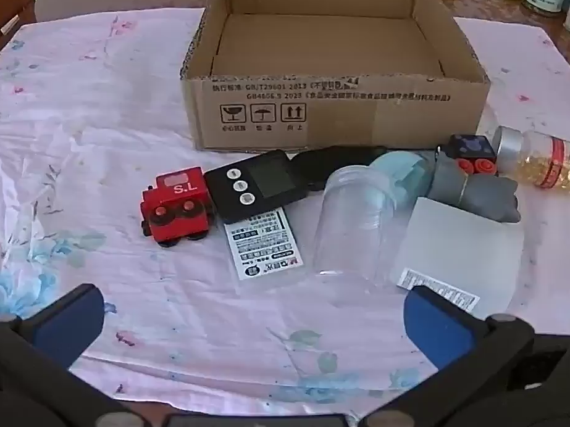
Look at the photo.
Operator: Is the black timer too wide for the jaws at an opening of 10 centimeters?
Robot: no
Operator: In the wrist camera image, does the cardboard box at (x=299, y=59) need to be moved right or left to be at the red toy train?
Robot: left
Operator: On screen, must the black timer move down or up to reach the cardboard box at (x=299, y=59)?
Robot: up
